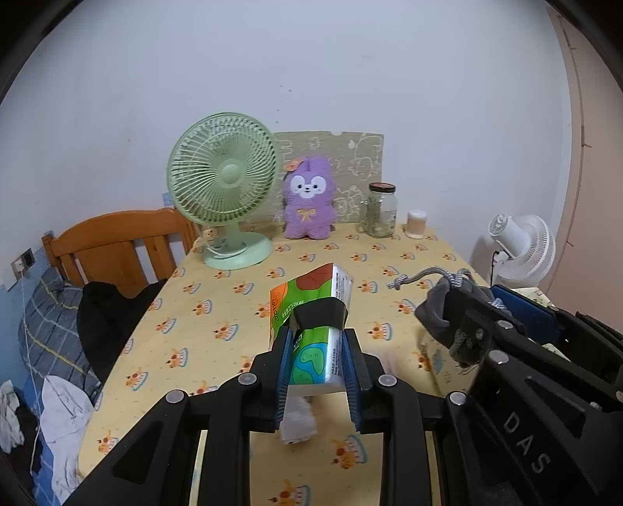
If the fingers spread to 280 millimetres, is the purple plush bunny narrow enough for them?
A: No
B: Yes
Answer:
B: Yes
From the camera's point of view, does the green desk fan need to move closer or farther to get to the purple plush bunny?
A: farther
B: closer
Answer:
A: farther
